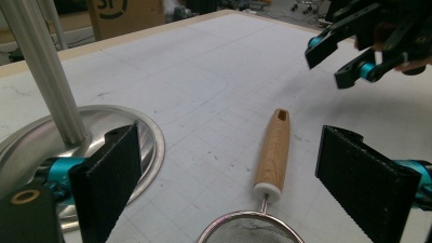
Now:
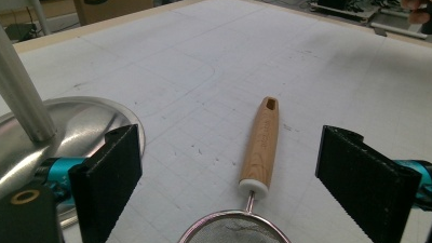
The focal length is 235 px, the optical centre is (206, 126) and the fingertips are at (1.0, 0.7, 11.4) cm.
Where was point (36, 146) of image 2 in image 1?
[67, 148]
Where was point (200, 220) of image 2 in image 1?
[218, 219]
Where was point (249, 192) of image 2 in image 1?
[263, 194]
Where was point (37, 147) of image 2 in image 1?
[68, 149]
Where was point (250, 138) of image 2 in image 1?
[262, 146]
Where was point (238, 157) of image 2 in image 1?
[251, 163]
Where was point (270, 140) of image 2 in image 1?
[282, 148]
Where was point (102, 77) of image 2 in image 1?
[123, 87]
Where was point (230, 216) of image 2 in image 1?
[246, 216]
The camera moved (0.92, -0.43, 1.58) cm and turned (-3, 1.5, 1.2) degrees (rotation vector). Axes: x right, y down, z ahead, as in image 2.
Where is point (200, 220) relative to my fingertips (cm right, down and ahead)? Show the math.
Same point in image 1: (218, 219)
Lens distortion: small
With the camera's turn undone = (218, 219) rotated by (3, -1.5, -1.2) degrees = (213, 205)
Parallax in y = 205 - 220 = -15 px
Pixels from centre = 205 - 126 = 79 px
Depth = (focal length * move down - pixels from centre * move ahead) / parallax = (235 * (-0.43) - 79 * 1.58) / (-15) = (-101.05 - 124.82) / (-15) = -225.87 / (-15) = 15.1 cm
Right of the camera = (x - centre x) * depth / focal length = (200 - 206) * 15.1 / 235 = -0.4 cm
Down from the camera = (y - centre y) * depth / focal length = (220 - 126) * 15.1 / 235 = 6.0 cm
From the fingertips = (right, down, depth) - fingertips = (-0.4, 6.0, 15.1) - (1.0, 0.7, 11.4) = (-1.4, 5.3, 3.7) cm
Between the fingers? no
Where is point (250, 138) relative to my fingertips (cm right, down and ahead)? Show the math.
Same point in image 1: (262, 146)
Lens distortion: small
With the camera's turn undone = (262, 146) rotated by (3, -1.5, -1.2) degrees = (256, 132)
Parallax in x = 256 - 250 = 6 px, too small to triangulate
Depth by eye ≈ 20.2 cm
Right of the camera = (x - centre x) * depth / focal length = (250 - 206) * 20.2 / 235 = 3.8 cm
Down from the camera = (y - centre y) * depth / focal length = (138 - 126) * 20.2 / 235 = 1.0 cm
From the fingertips = (right, down, depth) - fingertips = (3.8, 1.0, 20.2) - (1.0, 0.7, 11.4) = (2.8, 0.3, 8.8) cm
Between the fingers? no
